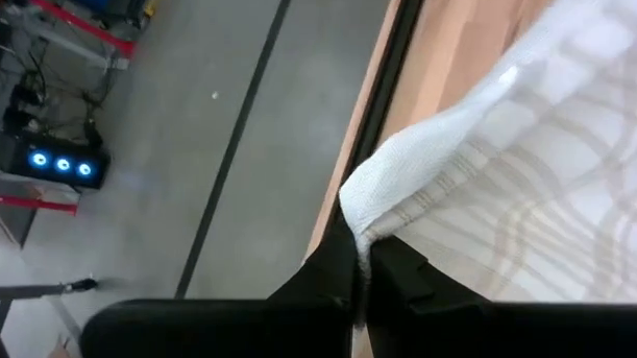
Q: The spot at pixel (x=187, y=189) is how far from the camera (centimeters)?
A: 182.6
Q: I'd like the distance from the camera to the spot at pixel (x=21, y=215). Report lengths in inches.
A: 123.3
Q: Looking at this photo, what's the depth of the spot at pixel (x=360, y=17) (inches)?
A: 56.9
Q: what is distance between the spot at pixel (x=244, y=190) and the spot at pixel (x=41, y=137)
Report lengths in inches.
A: 65.0
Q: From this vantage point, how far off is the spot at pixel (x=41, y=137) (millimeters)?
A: 2209
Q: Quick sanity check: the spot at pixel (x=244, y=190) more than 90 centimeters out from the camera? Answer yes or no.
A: yes
